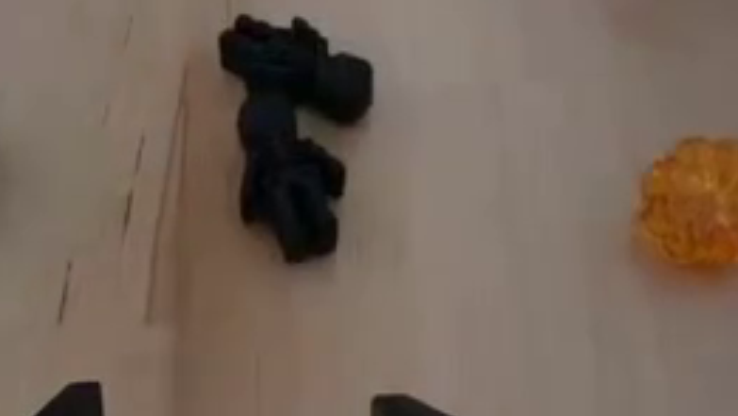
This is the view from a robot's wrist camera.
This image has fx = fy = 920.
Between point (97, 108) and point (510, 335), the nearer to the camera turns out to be point (510, 335).
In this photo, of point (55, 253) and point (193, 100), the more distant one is point (193, 100).
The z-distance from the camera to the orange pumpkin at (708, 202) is 174mm.
